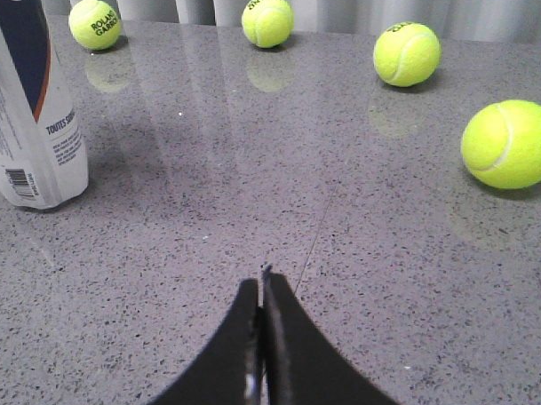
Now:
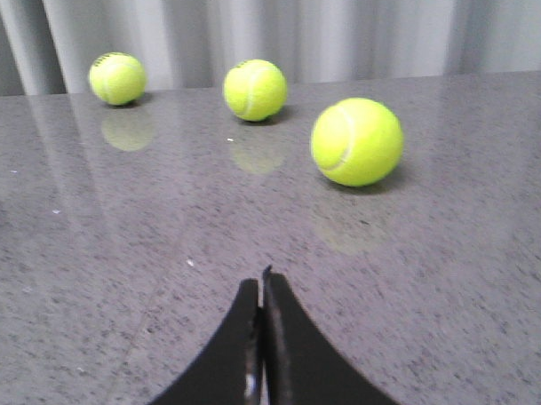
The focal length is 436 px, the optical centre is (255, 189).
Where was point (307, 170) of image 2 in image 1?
[450, 158]
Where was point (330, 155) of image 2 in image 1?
[482, 158]
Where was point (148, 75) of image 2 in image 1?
[295, 18]
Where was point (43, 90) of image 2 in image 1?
[195, 19]
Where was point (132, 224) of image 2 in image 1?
[283, 190]
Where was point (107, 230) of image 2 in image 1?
[261, 192]
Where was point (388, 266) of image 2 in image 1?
[520, 283]
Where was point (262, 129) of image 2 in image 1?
[406, 97]
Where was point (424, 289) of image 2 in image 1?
out of view
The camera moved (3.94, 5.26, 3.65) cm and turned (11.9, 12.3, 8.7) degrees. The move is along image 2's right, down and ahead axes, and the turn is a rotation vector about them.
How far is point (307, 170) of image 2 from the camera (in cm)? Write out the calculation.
In image 1: (450, 158)
Lens distortion: small
Without the rotation = (450, 158) rotated by (-11.9, -12.3, -8.7) degrees = (347, 227)
Disparity in y = 227 − 170 = 57 px
Pixels from centre = 227 − 189 = 38 px
Depth = (focal length × move down − pixels from centre × move ahead) ÷ disparity = (436 × 5.26 − 38 × 3.65) ÷ 57 = (2293.36 − 138.7) ÷ 57 = 2154.66 ÷ 57 = 37.8 cm
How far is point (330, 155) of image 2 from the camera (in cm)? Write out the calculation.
In image 1: (482, 158)
Lens distortion: small
Without the rotation = (482, 158) rotated by (-11.9, -12.3, -8.7) degrees = (374, 223)
Disparity in y = 223 − 155 = 68 px
Pixels from centre = 223 − 189 = 34 px
Depth = (focal length × move down − pixels from centre × move ahead) ÷ disparity = (436 × 5.26 − 34 × 3.65) ÷ 68 = (2293.36 − 124.1) ÷ 68 = 2169.26 ÷ 68 = 31.9 cm
